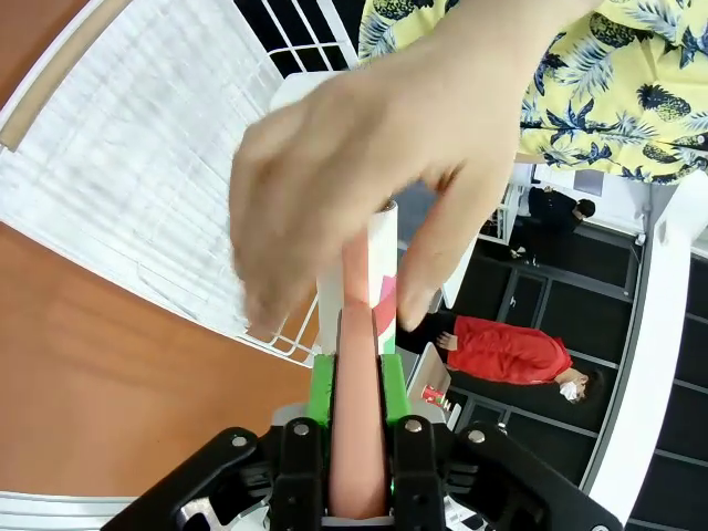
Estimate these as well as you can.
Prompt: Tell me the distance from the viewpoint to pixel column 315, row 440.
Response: ~102 millimeters

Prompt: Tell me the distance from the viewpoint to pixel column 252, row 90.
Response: ~453 millimeters

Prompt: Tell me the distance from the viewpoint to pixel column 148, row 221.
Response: ~379 millimeters

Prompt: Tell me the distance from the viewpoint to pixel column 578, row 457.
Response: ~3558 millimeters

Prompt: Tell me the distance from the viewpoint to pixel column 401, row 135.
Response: ~161 millimeters

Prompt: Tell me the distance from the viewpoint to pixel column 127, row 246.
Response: ~362 millimeters

